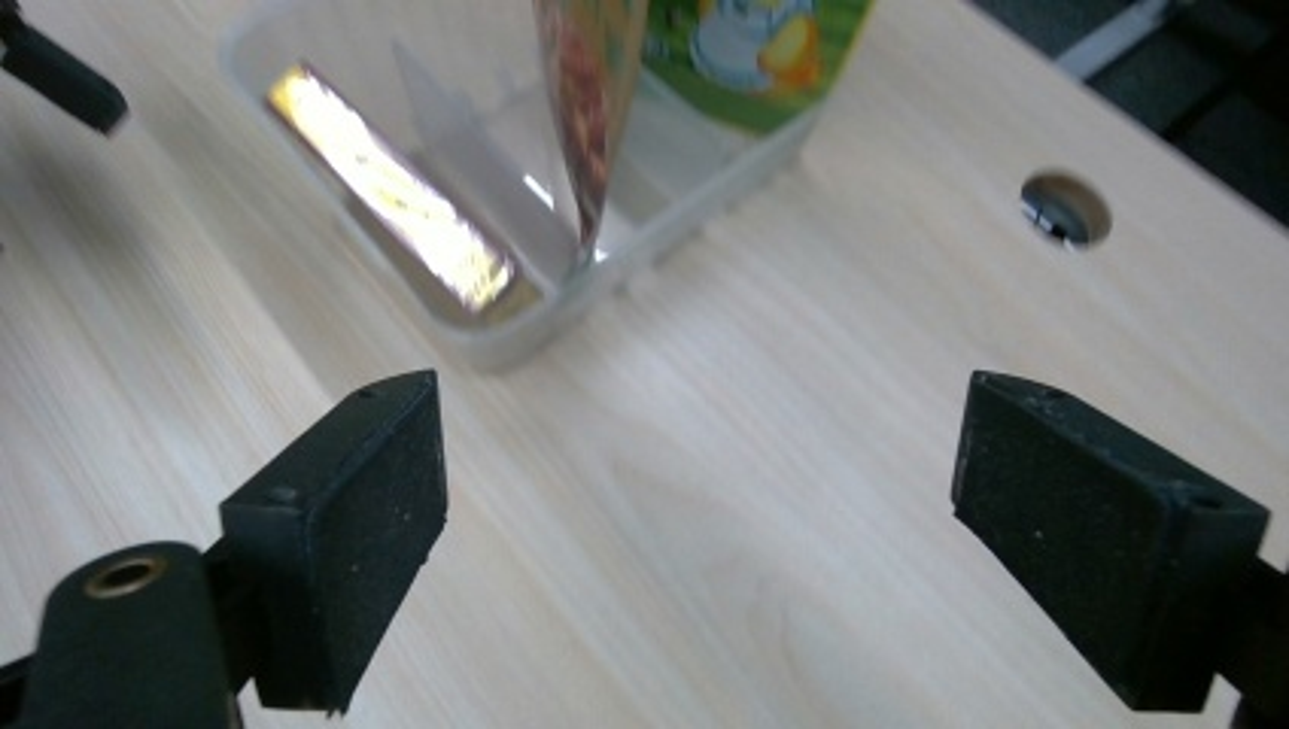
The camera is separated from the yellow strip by 9.4 inches.
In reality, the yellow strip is 0.8 inches wide.
